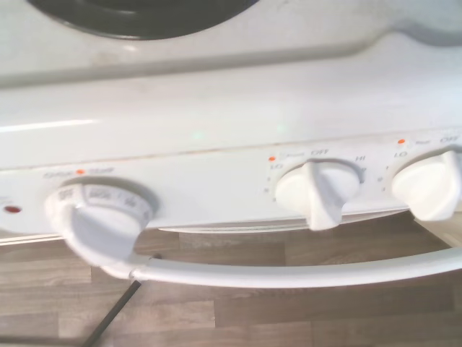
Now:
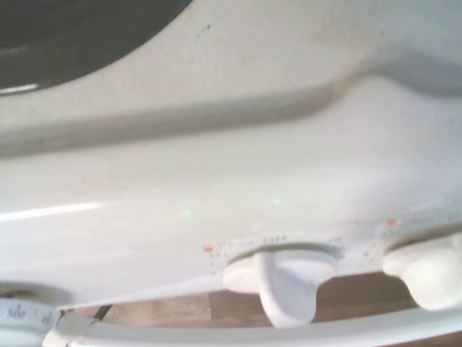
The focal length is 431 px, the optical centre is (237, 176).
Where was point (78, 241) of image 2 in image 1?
[192, 137]
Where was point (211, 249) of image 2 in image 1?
[274, 158]
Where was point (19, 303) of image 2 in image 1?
[132, 195]
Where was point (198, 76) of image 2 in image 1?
[277, 31]
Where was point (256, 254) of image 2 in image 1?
[305, 164]
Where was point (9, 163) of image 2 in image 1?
[157, 77]
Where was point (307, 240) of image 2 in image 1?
[341, 155]
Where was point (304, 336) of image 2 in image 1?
[323, 271]
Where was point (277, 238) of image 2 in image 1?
[321, 151]
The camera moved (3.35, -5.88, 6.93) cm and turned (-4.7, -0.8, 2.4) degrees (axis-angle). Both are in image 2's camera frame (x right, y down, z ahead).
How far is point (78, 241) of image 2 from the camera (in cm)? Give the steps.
Match in image 1: (192, 137)
Lens distortion: small
Without the rotation = (192, 137) rotated by (4.7, 0.8, -2.4) degrees = (195, 103)
Disparity in y = 103 - 241 = -138 px
Pixels from centre = 103 - 176 = -73 px
Depth = (focal length * move down - pixels from centre * move ahead) / disparity = (431 * (-5.88) - (-73) * 6.93) / (-138) = (-2534.28 - (-505.89)) / (-138) = -2028.39 / (-138) = 14.7 cm
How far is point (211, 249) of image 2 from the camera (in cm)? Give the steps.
Match in image 1: (274, 158)
Lens distortion: small
Without the rotation = (274, 158) rotated by (4.7, 0.8, -2.4) degrees = (279, 121)
Disparity in y = 121 - 249 = -128 px
Pixels from centre = 121 - 176 = -55 px
Depth = (focal length * move down - pixels from centre * move ahead) / disparity = (431 * (-5.88) - (-55) * 6.93) / (-128) = (-2534.28 - (-381.15)) / (-128) = -2153.13 / (-128) = 16.8 cm
